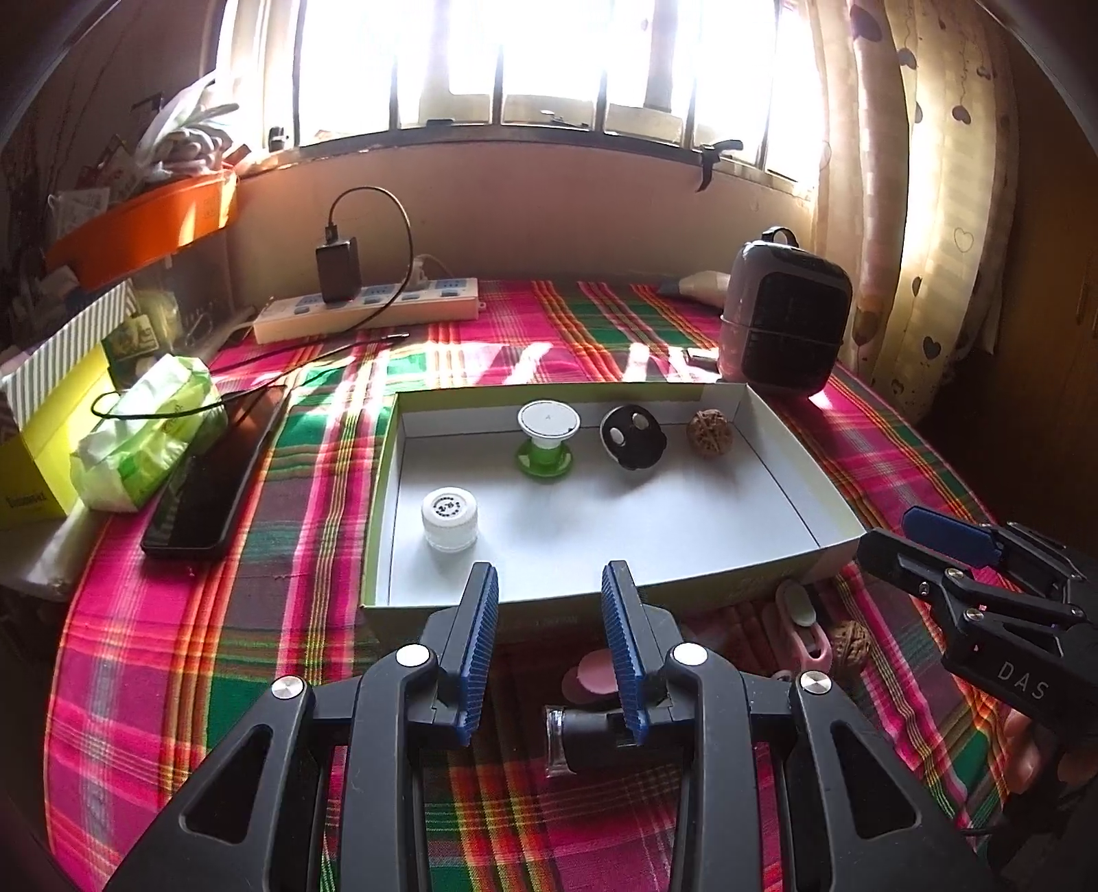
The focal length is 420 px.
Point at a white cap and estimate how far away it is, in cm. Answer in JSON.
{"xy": [451, 506], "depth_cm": 19.4}
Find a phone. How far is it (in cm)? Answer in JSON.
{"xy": [196, 515], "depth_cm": 18.5}
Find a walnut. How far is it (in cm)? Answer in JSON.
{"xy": [707, 431], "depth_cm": 25.2}
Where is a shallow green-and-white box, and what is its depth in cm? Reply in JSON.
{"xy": [707, 534], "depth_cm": 21.7}
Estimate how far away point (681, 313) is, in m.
0.48
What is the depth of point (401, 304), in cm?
38.5
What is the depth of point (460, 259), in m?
0.52
